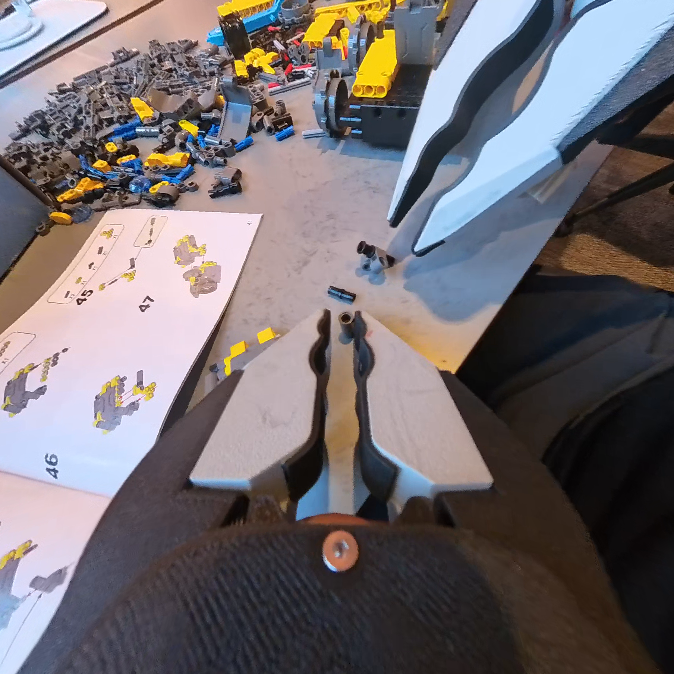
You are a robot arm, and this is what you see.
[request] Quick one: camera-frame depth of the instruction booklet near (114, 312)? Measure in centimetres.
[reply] 18.5 centimetres
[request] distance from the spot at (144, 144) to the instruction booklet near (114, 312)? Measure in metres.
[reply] 0.182 metres
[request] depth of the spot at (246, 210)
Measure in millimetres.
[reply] 217 millimetres
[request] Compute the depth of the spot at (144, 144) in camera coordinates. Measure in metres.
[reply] 0.273 metres
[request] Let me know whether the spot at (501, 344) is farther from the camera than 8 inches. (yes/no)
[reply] yes
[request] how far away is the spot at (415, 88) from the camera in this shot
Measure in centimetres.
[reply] 19.9 centimetres
